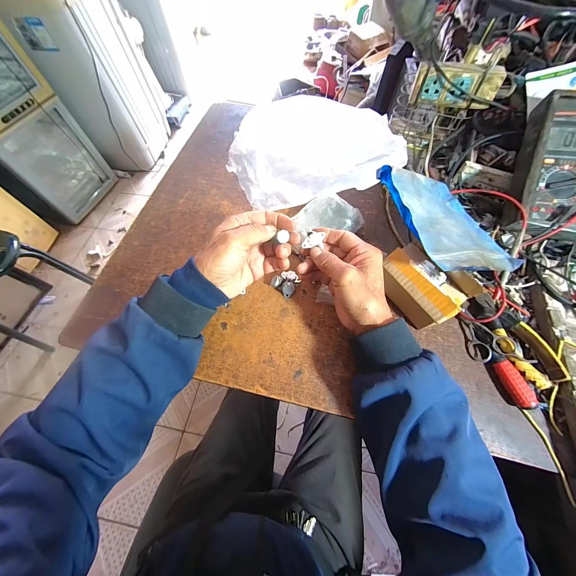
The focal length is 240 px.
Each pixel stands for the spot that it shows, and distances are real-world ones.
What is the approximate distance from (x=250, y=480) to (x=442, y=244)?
555 mm

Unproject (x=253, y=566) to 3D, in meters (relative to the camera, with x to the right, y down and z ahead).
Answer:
(-0.051, 0.411, 0.357)

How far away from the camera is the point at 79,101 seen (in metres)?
1.336

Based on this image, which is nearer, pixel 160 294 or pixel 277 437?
pixel 160 294

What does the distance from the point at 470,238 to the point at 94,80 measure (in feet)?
6.103

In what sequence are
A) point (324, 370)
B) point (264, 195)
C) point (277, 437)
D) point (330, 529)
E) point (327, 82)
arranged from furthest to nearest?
point (327, 82) > point (277, 437) > point (330, 529) > point (264, 195) > point (324, 370)

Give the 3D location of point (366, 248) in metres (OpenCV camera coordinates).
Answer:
(0.095, -0.047, 0.293)

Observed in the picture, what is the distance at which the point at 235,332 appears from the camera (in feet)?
1.133

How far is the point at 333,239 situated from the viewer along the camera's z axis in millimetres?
320

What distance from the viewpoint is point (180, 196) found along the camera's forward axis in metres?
0.452

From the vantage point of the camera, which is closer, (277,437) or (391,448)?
(391,448)

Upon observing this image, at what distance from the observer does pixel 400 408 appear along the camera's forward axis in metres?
0.246

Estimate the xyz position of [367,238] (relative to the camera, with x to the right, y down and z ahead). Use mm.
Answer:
(139, -86, 425)

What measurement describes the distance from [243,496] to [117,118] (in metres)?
1.920

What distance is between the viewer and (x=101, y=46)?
124.7 centimetres

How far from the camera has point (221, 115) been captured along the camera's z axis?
562mm

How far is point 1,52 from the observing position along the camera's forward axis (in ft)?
3.321

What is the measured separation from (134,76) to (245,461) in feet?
6.929

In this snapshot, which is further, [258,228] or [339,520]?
[339,520]

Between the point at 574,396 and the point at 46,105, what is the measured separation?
207.5 cm

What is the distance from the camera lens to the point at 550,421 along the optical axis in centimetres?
31.0

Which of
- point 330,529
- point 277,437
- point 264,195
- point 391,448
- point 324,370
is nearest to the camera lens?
point 391,448

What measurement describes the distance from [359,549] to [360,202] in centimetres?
66.6
